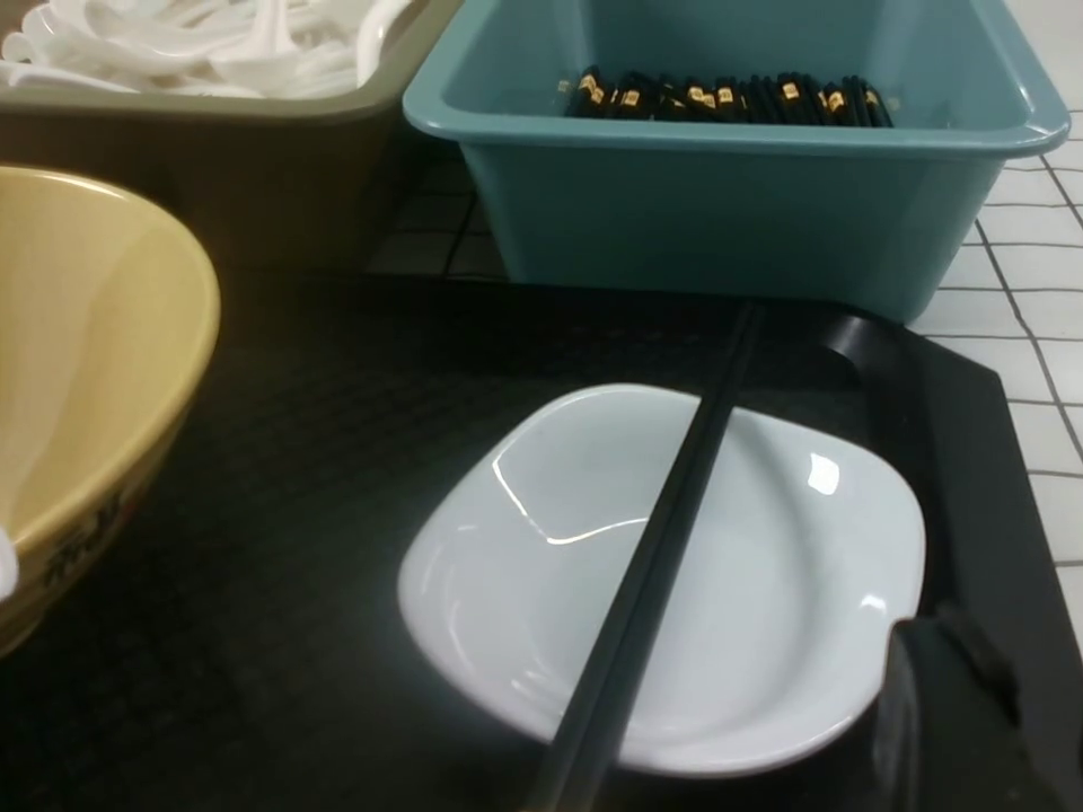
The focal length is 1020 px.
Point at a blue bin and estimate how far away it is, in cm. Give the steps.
Location: (740, 214)
Edge pixels: (467, 162), (1004, 162)
Apparent size = 1004 - 467 = 537 px
Physical size ≈ 18.6 cm
Distance = focal length · physical size / apparent size = 1020 · 18.6 / 537 = 35.3 cm
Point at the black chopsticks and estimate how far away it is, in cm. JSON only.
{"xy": [661, 553], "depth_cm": 28.1}
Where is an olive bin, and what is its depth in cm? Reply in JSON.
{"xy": [188, 159], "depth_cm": 37.8}
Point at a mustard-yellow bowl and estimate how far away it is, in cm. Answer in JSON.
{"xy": [42, 372], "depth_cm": 32.3}
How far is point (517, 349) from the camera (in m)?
0.401
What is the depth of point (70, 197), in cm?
31.7
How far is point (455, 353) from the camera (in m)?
0.398
